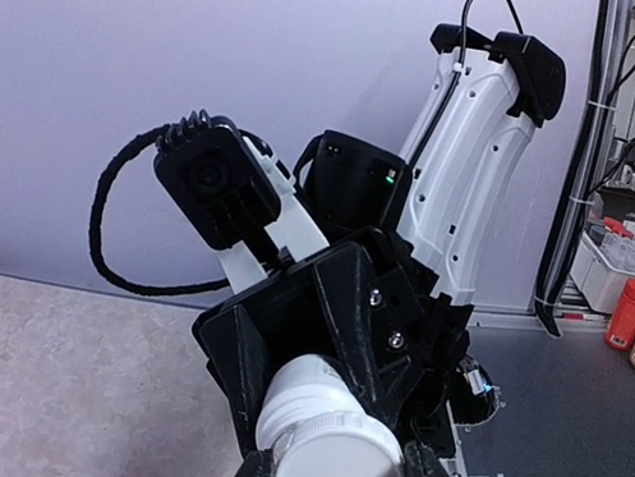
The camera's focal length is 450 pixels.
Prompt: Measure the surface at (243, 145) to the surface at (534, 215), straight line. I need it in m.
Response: 0.580 meters.

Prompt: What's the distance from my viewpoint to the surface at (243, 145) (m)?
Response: 0.170 meters.

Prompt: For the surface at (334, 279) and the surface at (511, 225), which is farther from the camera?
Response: The surface at (511, 225).

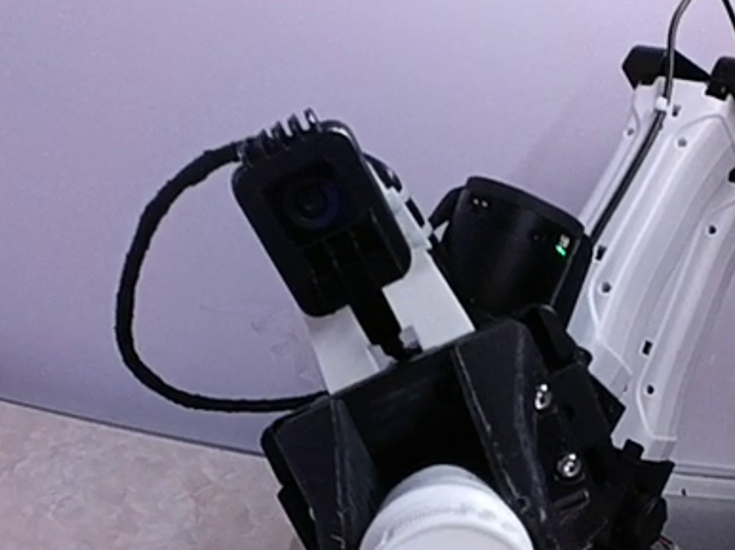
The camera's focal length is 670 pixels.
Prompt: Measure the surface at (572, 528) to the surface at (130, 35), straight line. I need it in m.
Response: 0.643 meters.

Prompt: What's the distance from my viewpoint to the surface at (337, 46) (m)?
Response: 0.599 meters.

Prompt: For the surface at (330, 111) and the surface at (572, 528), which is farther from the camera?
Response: The surface at (330, 111).

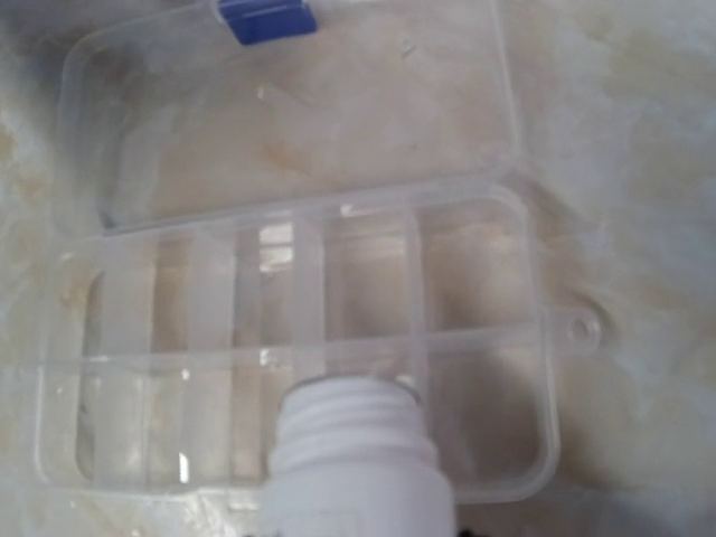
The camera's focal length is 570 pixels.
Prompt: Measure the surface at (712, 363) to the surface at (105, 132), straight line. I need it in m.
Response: 0.189 meters.

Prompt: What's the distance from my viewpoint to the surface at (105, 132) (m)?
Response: 0.181 meters.

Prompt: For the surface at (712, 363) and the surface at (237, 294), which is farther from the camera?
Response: The surface at (237, 294).

